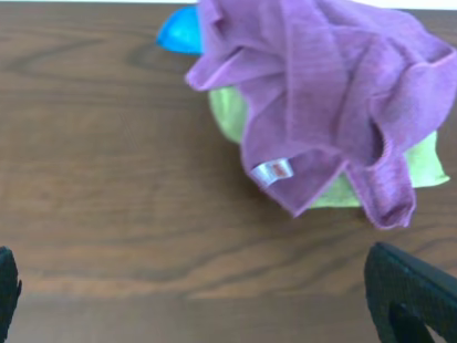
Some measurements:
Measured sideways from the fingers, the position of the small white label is eight centimetres to the right.
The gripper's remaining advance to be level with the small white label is twenty-one centimetres.
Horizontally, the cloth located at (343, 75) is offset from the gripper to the right.
